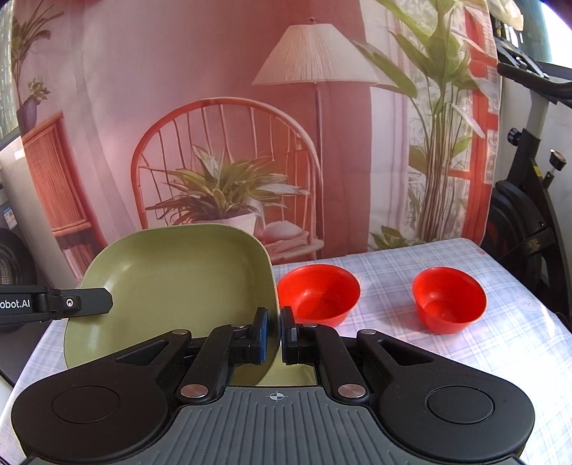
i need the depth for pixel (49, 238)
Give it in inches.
39.2 in from the camera.

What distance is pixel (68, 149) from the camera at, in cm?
46.0 cm from the camera.

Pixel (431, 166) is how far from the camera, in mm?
Somewhere near 527 mm.

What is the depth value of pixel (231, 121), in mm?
Close to 471 mm.

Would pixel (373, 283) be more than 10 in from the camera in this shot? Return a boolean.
True

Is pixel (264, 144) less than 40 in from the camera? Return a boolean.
True

